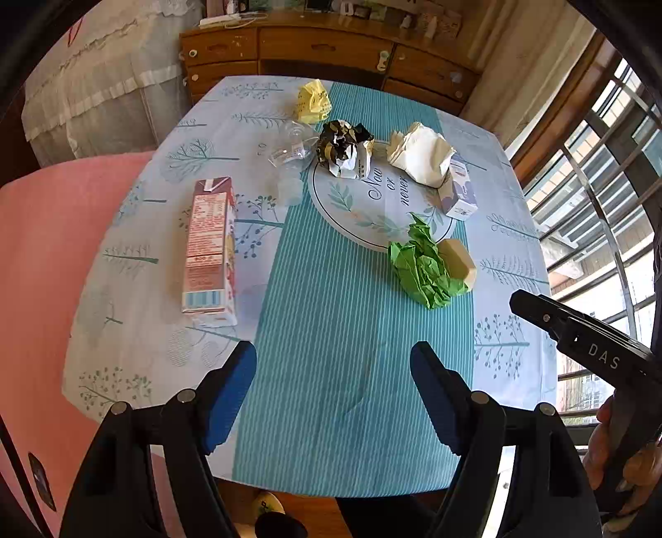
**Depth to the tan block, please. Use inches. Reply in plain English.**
Estimated at 9.3 inches.

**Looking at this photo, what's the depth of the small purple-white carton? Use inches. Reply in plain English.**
Somewhere near 11.2 inches.

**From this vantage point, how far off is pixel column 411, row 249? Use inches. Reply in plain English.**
It's 9.1 inches away.

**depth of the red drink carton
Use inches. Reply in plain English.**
That's 7.5 inches.

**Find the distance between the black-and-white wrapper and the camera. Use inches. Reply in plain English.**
It's about 10.6 inches away.

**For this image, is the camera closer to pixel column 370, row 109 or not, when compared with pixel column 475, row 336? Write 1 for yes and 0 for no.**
0

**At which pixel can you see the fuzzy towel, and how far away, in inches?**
This image doesn't seem to have a fuzzy towel in it.

